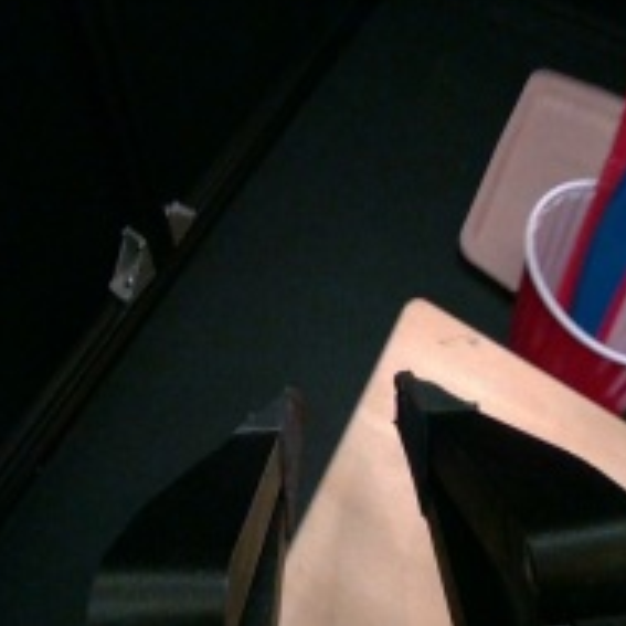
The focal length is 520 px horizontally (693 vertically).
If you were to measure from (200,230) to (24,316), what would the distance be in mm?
141

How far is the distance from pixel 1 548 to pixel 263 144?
0.305 meters

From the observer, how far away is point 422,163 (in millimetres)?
461

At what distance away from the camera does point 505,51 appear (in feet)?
1.728

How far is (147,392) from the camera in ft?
1.236

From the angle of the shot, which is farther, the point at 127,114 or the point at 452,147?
the point at 452,147

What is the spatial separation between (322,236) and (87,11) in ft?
0.668

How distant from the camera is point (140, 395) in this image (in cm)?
37.6

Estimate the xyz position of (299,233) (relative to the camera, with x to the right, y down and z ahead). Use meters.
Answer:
(-0.010, -0.049, 0.432)

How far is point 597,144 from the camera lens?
1.550 feet

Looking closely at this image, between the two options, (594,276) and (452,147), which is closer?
(594,276)

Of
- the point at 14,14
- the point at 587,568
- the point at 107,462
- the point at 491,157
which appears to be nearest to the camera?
the point at 587,568

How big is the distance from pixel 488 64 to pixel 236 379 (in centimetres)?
35.3

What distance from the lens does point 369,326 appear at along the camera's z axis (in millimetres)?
389

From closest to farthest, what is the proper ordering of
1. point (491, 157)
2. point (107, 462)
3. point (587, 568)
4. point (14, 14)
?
point (587, 568)
point (14, 14)
point (107, 462)
point (491, 157)

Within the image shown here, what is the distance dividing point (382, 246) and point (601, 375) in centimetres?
18.9

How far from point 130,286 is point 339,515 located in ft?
0.809

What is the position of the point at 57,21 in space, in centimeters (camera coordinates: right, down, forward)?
(-14.4, -12.4, 29.9)

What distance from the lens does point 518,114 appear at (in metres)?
0.483

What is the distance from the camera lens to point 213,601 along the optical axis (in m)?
0.064

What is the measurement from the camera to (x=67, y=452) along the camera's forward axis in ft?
1.185

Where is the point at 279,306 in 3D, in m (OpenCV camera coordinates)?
(-0.025, -0.004, 0.401)
